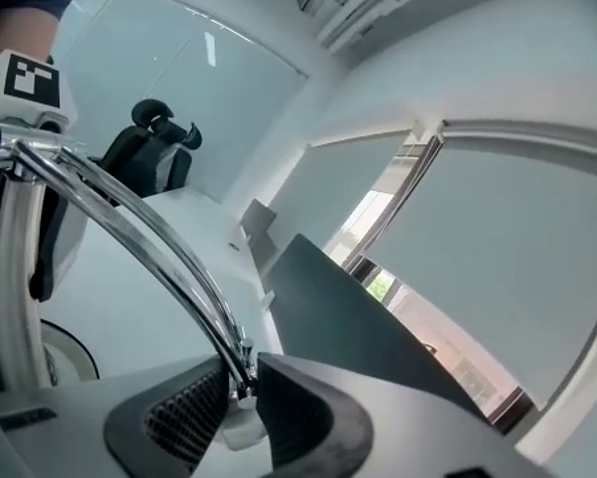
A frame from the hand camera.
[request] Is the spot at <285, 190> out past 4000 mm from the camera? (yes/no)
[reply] no
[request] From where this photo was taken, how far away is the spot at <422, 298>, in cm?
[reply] 51.5 cm
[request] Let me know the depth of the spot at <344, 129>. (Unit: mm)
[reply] 1302 mm
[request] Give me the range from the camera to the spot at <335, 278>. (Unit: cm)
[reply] 45.2 cm
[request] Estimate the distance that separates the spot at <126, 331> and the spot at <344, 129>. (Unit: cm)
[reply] 151.7 cm
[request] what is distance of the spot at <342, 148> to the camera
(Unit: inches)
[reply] 52.7 in
